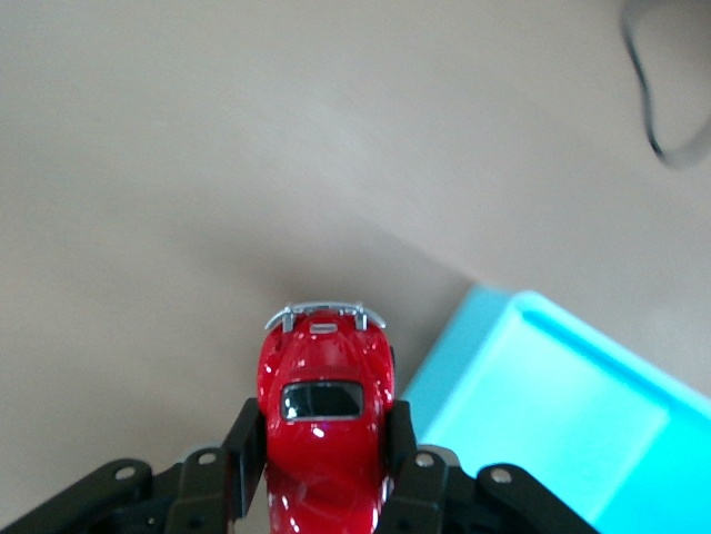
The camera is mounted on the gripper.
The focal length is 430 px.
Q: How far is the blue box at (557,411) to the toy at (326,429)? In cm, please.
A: 33.3 centimetres
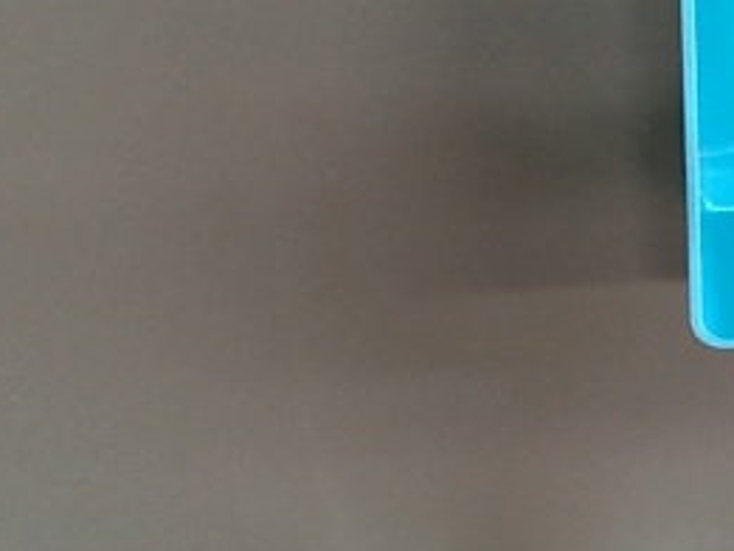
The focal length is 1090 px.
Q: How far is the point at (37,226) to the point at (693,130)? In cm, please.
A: 32.8 centimetres
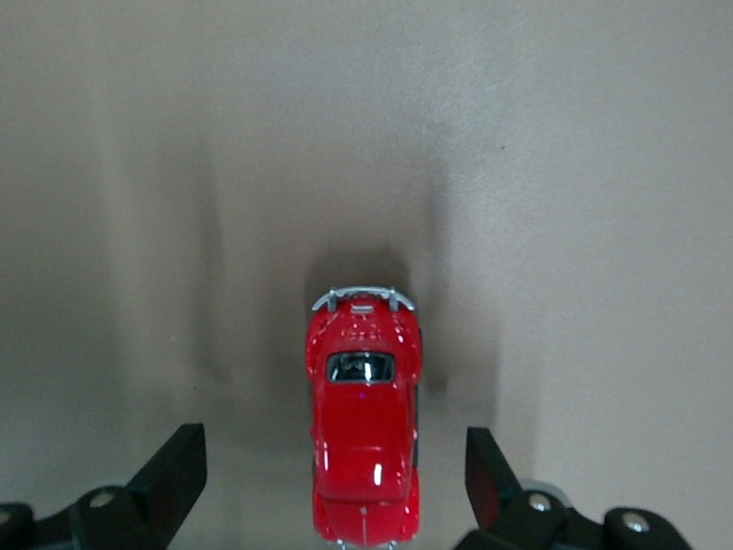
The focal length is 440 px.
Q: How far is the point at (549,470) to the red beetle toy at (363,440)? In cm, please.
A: 9.8 centimetres
